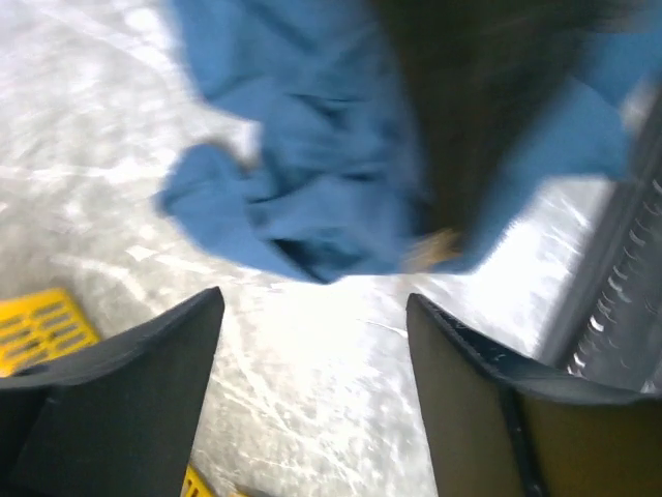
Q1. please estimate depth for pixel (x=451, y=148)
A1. Pixel (x=451, y=148) sits about 0.106 m away.

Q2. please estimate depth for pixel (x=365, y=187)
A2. Pixel (x=365, y=187) sits about 0.264 m away.

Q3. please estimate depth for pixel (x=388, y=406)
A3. Pixel (x=388, y=406) sits about 0.424 m away.

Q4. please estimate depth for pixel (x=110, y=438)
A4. Pixel (x=110, y=438) sits about 0.075 m away.

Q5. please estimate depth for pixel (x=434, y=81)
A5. Pixel (x=434, y=81) sits about 0.093 m away.

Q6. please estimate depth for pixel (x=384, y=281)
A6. Pixel (x=384, y=281) sits about 0.386 m away.

